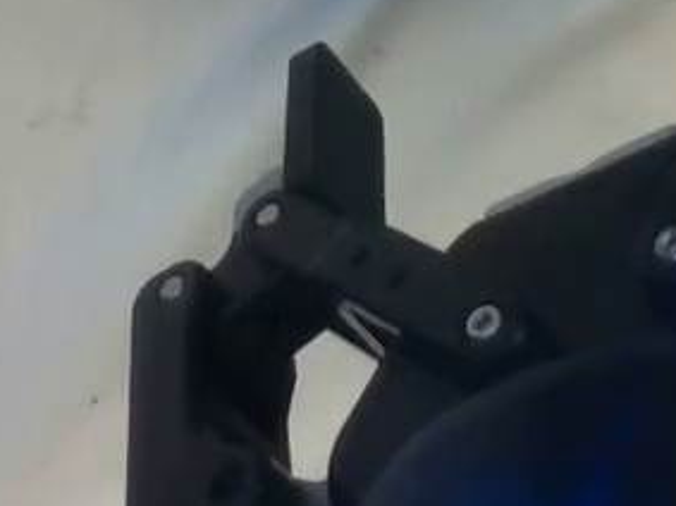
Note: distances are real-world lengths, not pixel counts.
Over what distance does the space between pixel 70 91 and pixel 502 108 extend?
0.18m

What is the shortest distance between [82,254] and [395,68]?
0.472 feet

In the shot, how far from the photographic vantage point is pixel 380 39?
569 mm

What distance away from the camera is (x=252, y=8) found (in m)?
0.55

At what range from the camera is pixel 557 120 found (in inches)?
24.36

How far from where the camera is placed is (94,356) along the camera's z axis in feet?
1.95

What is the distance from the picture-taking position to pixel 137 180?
56.2 cm

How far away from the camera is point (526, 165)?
0.62 metres

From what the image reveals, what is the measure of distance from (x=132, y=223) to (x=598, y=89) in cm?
20.7

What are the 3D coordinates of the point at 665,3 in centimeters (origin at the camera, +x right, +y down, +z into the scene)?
(13.9, -10.6, 60.8)

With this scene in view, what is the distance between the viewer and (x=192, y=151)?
1.853 ft

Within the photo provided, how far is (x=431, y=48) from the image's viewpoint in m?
0.58

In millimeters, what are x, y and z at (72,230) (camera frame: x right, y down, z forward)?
(-102, -9, 564)

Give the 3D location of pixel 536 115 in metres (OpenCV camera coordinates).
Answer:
(0.084, -0.058, 0.613)

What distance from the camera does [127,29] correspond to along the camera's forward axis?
0.53 m
